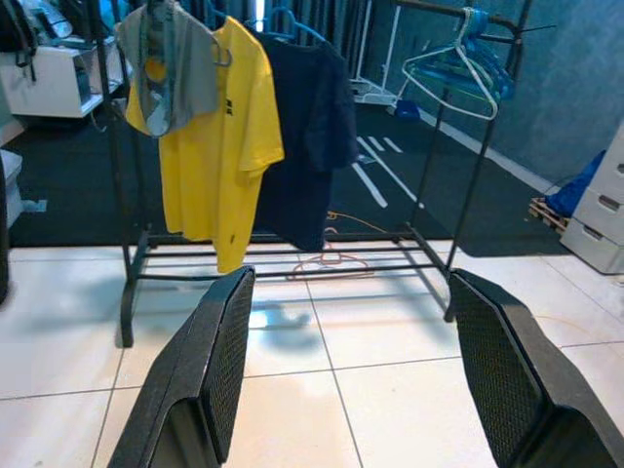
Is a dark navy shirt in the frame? Yep
